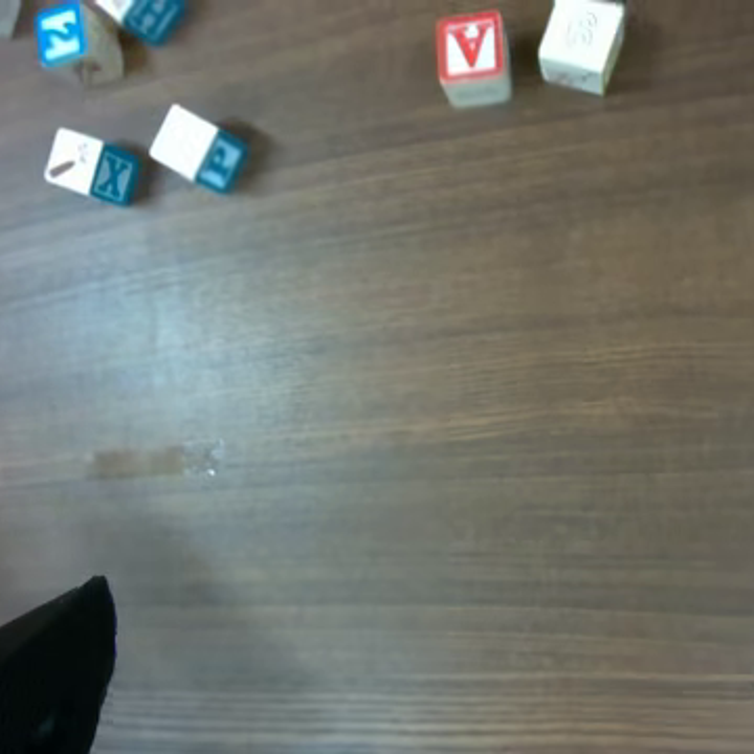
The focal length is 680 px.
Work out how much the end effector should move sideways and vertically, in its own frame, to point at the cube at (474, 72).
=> 1.3 centimetres to the right and 6.8 centimetres up
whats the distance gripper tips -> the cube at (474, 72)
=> 27.9 centimetres
